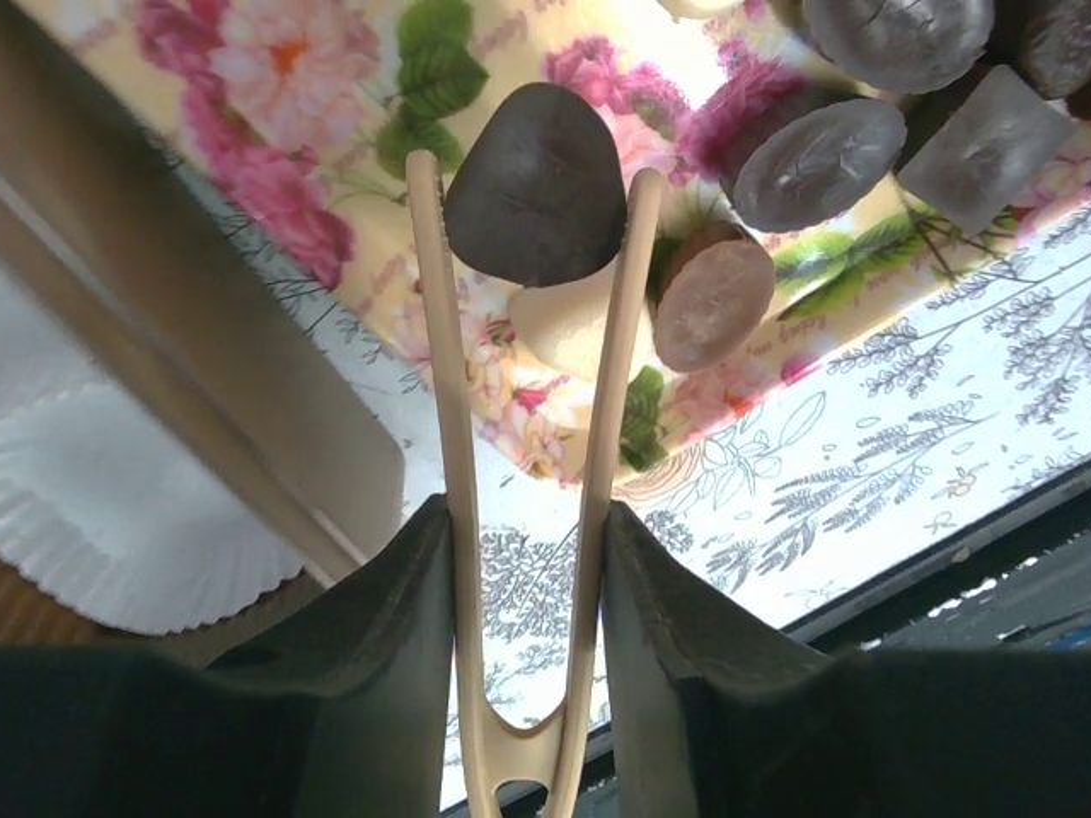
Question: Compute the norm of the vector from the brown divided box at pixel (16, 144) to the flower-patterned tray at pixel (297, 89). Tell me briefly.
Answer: ~5.1 cm

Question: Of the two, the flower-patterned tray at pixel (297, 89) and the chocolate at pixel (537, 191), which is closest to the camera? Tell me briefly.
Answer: Looks like the chocolate.

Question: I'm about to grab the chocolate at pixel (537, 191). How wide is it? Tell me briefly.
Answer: Around 2.8 cm, I'd say.

